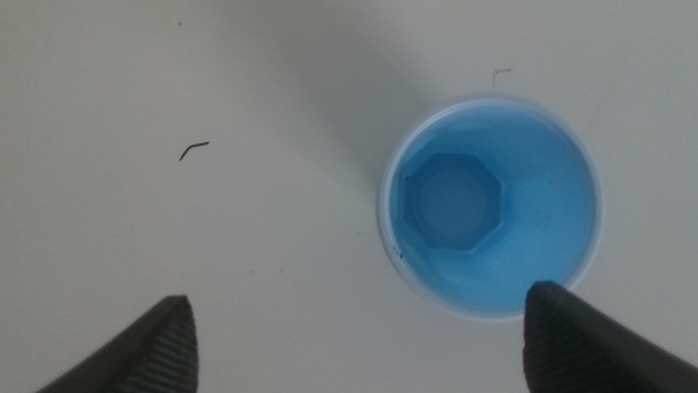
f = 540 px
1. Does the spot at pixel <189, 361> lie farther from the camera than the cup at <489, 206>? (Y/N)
N
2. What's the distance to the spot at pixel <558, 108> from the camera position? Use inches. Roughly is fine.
10 inches
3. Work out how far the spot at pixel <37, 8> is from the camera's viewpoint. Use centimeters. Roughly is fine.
26 centimeters
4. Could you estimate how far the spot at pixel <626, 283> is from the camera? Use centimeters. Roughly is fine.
25 centimeters
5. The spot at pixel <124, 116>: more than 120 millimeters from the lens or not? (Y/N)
Y
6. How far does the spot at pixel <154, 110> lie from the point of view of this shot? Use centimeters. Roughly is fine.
26 centimeters
